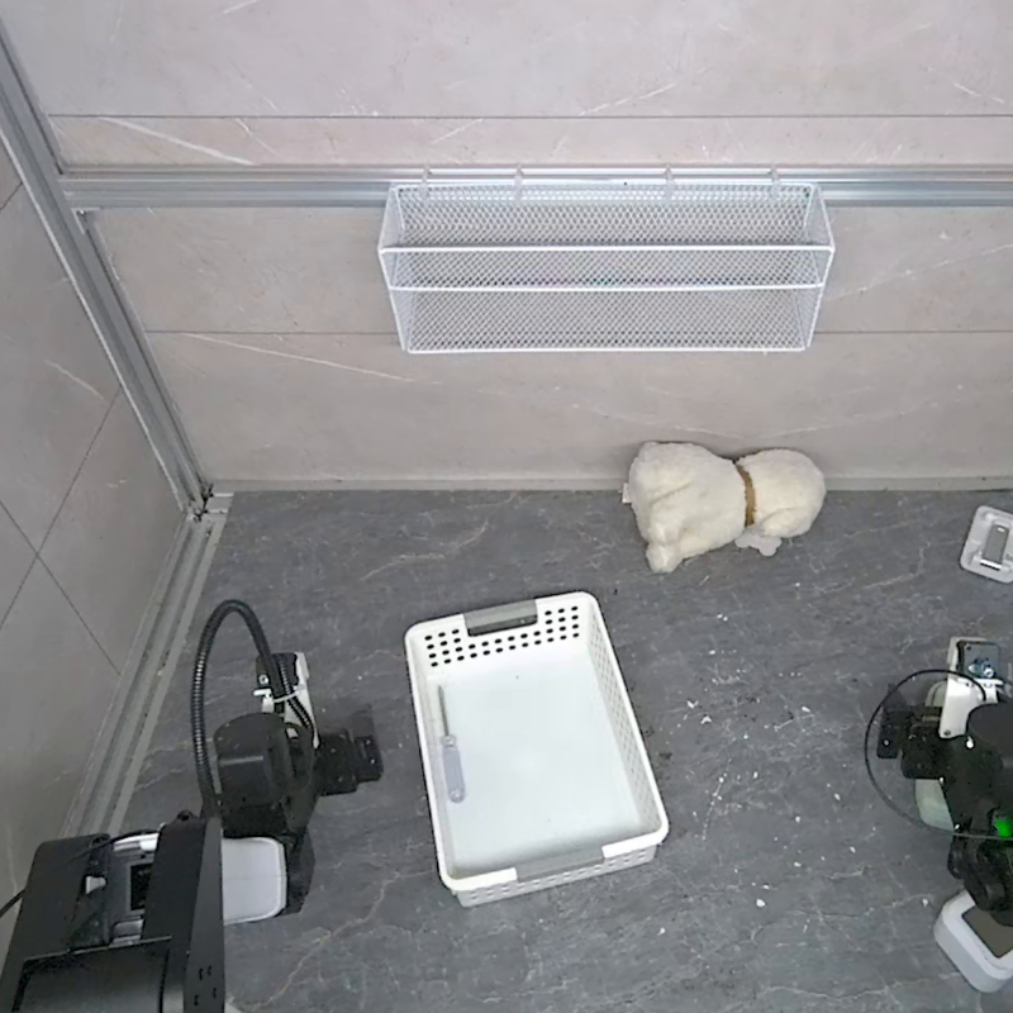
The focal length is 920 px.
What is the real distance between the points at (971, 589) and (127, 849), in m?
0.96
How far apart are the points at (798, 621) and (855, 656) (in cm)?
7.7
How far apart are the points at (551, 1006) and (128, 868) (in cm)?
43.7
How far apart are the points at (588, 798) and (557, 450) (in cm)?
48.3
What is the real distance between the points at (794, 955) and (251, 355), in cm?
89.1
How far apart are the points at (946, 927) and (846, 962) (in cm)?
9.6
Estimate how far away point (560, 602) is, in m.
1.02
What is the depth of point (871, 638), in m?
1.09
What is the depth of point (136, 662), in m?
1.12
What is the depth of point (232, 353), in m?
1.11
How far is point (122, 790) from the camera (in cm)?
98.3
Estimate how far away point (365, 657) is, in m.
1.06
